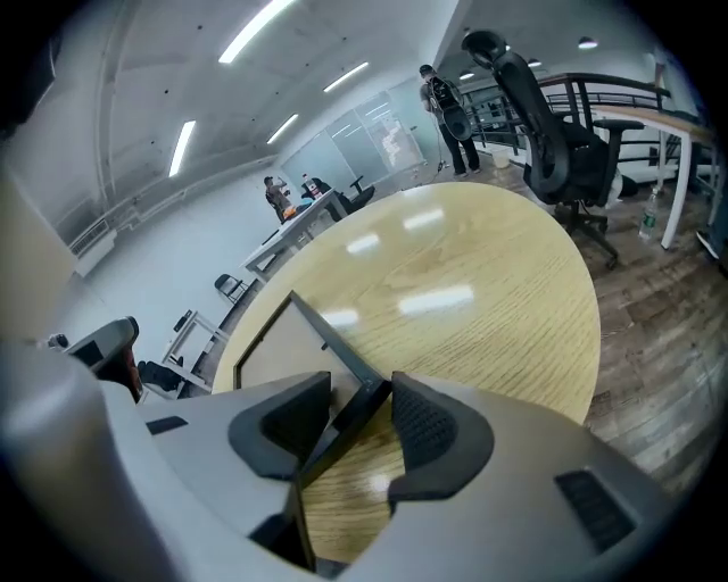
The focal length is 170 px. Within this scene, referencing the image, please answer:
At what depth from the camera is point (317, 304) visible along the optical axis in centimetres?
24.2

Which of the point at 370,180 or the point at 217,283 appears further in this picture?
the point at 370,180

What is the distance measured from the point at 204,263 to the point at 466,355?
4710 mm

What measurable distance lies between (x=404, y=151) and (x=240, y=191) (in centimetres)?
483.3

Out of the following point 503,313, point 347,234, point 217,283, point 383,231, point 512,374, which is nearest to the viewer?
point 512,374

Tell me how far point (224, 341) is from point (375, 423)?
328.5cm

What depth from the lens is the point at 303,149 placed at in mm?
4506

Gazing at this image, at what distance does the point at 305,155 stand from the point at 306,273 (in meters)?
6.307

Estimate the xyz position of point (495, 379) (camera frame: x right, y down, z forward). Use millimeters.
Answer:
(82, 56, 83)

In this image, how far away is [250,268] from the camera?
3.726 ft

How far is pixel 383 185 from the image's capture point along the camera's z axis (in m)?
4.100

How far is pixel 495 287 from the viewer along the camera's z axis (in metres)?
0.121

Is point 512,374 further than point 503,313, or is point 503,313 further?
point 503,313

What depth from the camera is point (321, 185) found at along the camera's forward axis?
2.246 m

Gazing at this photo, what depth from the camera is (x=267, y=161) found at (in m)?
4.618

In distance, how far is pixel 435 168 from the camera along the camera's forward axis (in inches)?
120.78

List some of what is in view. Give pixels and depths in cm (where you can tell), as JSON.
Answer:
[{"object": "office chair", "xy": [546, 125]}, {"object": "table", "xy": [478, 284], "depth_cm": 13.2}]

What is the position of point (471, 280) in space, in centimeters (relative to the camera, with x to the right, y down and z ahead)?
(9.8, -0.7, 13.9)
